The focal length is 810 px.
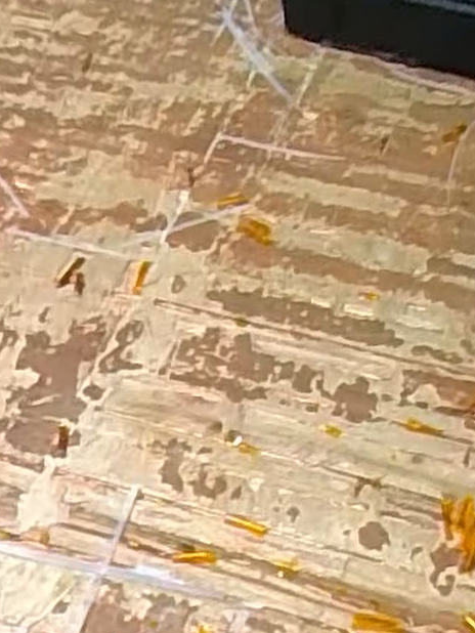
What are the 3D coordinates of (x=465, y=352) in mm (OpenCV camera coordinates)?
(154, 25, 532)

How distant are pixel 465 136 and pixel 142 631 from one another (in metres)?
0.449

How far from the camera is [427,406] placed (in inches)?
20.02

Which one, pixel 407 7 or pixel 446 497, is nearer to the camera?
pixel 446 497

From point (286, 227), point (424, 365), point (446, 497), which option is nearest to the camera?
point (446, 497)

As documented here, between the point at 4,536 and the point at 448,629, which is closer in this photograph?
the point at 448,629

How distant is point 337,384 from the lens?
0.524 meters

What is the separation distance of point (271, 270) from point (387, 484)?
7.35 inches

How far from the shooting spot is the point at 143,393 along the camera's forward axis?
0.535 metres

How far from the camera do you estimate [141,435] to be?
1.691 ft

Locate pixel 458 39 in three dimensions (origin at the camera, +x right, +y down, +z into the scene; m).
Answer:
(0.180, -0.223, 0.666)

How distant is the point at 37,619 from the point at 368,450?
21.4 cm

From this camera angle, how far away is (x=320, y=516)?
1.537 feet

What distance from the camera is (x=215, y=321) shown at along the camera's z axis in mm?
567

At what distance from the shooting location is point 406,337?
54.4 cm

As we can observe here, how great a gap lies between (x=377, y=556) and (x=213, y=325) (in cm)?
20.0

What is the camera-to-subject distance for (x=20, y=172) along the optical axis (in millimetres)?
666

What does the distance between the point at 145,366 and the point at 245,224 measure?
14.0 centimetres

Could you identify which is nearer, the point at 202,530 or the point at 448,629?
the point at 448,629

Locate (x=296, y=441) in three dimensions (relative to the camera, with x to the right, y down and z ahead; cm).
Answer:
(3.7, 7.9, 50.3)

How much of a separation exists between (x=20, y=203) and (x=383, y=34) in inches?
12.87

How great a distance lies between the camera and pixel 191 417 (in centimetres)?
52.2

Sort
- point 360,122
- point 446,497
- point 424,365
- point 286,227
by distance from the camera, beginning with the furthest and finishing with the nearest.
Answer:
point 360,122 > point 286,227 > point 424,365 > point 446,497
